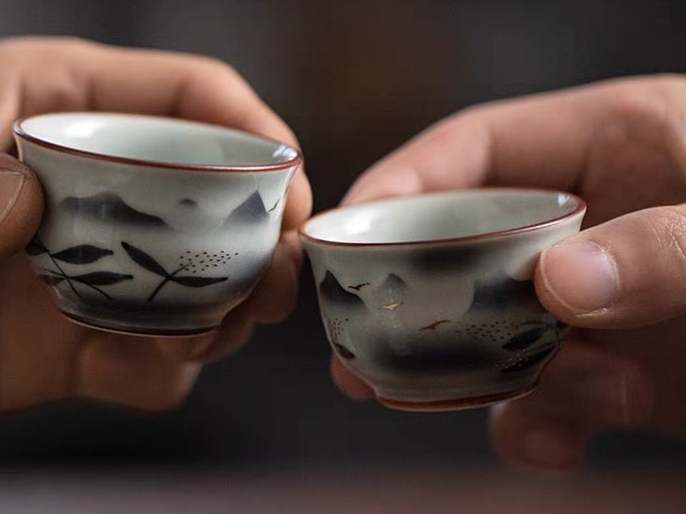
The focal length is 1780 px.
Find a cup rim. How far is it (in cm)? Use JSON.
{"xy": [160, 164], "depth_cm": 38.1}
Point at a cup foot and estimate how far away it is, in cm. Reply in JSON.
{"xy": [134, 328], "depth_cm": 40.2}
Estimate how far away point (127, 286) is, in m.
0.394
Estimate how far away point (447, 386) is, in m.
0.396
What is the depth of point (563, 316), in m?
0.386
